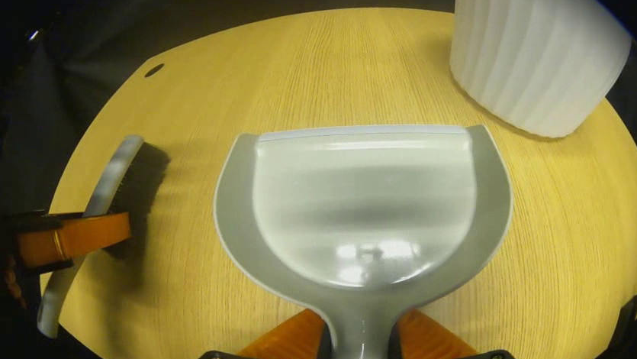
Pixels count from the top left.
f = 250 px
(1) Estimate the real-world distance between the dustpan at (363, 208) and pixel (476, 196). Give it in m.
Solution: Looks like 0.077 meters.
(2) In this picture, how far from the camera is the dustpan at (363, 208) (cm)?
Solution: The camera is 15.7 centimeters from the dustpan at (363, 208).
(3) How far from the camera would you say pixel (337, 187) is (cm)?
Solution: About 16.7 centimeters from the camera.
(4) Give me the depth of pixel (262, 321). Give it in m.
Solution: It's about 0.138 meters away.
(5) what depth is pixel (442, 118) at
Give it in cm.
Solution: Approximately 19.7 centimeters.
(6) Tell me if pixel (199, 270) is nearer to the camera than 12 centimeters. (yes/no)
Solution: No.
